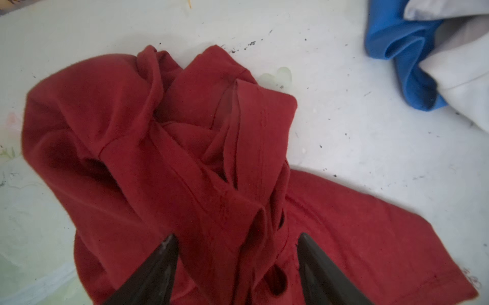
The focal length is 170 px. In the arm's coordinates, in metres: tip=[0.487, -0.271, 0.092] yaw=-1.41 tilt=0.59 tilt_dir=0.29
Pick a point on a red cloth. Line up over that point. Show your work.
Red cloth: at (155, 144)
Going straight down, the gripper lands at: (243, 212)
Gap right in the picture ≈ -0.058 m
Gap up in the picture ≈ 0.056 m
Picture right, in the arm's axes = (cos(yaw), sin(yaw)) = (cos(-1.41), sin(-1.41)) = (0.160, -0.987)
Picture up, in the arm's axes = (-sin(yaw), cos(yaw)) = (0.987, 0.160)
Move = gap right × picture right + gap up × picture up = -0.058 × (0.160, -0.987) + 0.056 × (0.987, 0.160) = (0.046, 0.066) m
New position = tip + move = (0.487, -0.271) + (0.046, 0.066) = (0.533, -0.205) m
Distance to move = √(0.046² + 0.066²) = 0.080 m
Already lined up (within 0.02 m)? 0.080 ≥ 0.02, so no
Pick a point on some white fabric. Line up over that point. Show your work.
White fabric: at (421, 10)
Going straight down, the gripper lands at: (243, 212)
Gap right in the picture ≈ 0.152 m
Gap up in the picture ≈ 0.164 m
Picture right, in the arm's axes = (cos(yaw), sin(yaw)) = (cos(-1.41), sin(-1.41)) = (0.160, -0.987)
Picture up, in the arm's axes = (-sin(yaw), cos(yaw)) = (0.987, 0.160)
Move = gap right × picture right + gap up × picture up = 0.152 × (0.160, -0.987) + 0.164 × (0.987, 0.160) = (0.186, -0.124) m
New position = tip + move = (0.487, -0.271) + (0.186, -0.124) = (0.673, -0.395) m
Distance to move = √(0.186² + (-0.124)²) = 0.224 m
Already lined up (within 0.02 m)? 0.224 ≥ 0.02, so no
